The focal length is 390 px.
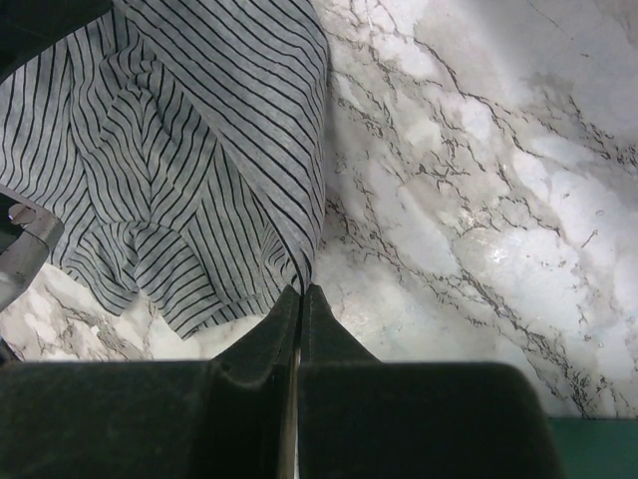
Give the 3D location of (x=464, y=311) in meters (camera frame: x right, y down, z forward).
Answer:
(0.080, 0.040, 0.220)

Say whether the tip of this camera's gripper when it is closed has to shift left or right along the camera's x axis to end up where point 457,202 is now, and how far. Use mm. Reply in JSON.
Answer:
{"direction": "right", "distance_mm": 77}

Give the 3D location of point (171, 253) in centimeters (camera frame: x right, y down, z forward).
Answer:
(-9.0, 0.7, 23.3)

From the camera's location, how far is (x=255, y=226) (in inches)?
8.77

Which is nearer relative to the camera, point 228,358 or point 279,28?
point 228,358

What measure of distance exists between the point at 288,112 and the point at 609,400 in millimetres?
237

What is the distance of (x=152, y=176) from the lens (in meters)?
0.228

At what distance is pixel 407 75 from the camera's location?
0.638ft

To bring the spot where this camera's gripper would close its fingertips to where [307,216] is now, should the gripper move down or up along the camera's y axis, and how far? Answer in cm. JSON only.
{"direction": "up", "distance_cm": 3.1}

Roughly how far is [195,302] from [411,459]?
22.4 cm

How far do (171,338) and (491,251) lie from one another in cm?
20.5

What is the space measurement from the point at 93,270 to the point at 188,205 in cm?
8.7

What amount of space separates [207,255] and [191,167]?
0.172 feet

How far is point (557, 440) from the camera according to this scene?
0.213 m

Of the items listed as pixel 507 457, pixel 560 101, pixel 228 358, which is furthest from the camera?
pixel 560 101

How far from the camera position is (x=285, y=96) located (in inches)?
7.52

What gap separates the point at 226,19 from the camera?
19.5cm

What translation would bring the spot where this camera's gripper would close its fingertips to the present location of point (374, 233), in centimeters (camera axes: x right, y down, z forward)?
(3.5, -2.4, 6.8)

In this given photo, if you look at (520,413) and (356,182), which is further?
(356,182)

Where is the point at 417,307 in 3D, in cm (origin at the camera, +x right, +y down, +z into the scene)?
(5.5, 3.8, 22.4)

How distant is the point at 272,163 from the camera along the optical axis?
0.623ft

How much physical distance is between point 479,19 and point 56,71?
23.1 cm

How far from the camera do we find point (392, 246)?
21.8 centimetres

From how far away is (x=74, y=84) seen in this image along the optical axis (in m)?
0.223

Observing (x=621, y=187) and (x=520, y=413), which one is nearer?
(x=520, y=413)

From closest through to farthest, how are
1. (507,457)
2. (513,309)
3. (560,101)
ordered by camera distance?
(507,457), (560,101), (513,309)

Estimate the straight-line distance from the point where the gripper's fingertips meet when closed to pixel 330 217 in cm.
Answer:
7.8
